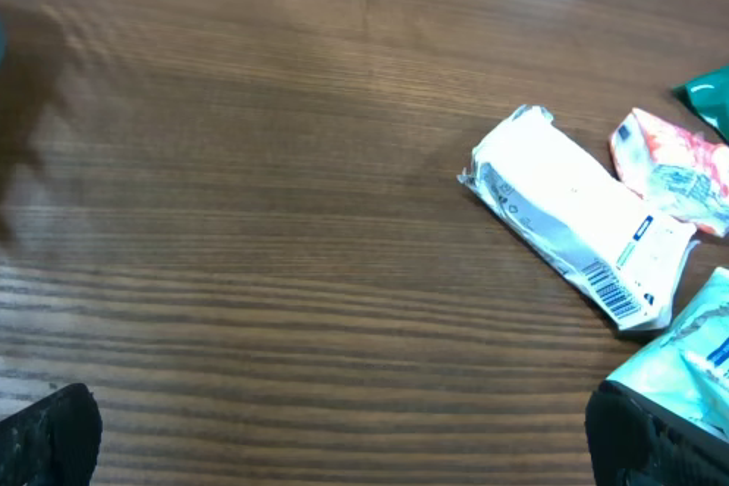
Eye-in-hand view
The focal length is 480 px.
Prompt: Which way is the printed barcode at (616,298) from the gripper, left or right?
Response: Hmm, right.

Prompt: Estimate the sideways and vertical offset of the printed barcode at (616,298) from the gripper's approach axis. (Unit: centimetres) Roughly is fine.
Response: Move 13 centimetres to the right and 6 centimetres down.

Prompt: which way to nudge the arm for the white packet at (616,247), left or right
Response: I'm going with right.

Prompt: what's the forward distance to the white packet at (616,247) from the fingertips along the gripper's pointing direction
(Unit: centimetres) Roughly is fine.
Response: It's 14 centimetres.

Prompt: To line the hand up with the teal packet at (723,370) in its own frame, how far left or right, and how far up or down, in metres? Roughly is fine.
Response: The in-plane displacement from the gripper axis to the teal packet at (723,370) amounts to 0.15 metres to the right and 0.06 metres down.

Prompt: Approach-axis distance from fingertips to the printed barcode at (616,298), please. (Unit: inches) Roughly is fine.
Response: The printed barcode at (616,298) is 5 inches ahead.

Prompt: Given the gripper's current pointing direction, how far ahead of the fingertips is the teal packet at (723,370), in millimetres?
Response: Roughly 77 millimetres.

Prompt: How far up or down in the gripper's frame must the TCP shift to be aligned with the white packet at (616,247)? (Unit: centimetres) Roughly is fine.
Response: The gripper's vertical error to the white packet at (616,247), expressed in its own frame, is 3 centimetres down.

